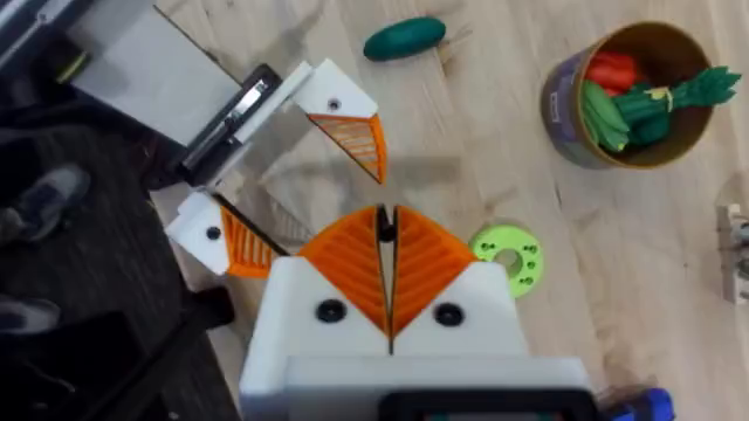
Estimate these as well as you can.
Give me the depth of the bucket. Report lengths in centimeters.
=> 44.4 cm or so.
Can u tell how long the green vegetable is
Report lengths in centimeters.
=> Estimated 9.2 cm.
Judging by the image, how wide do you think the green vegetable is (centimeters)?
=> Best guess: 3.4 cm.
What's the distance from my viewpoint to the green vegetable (centimeters)?
=> The depth is 45.0 cm.
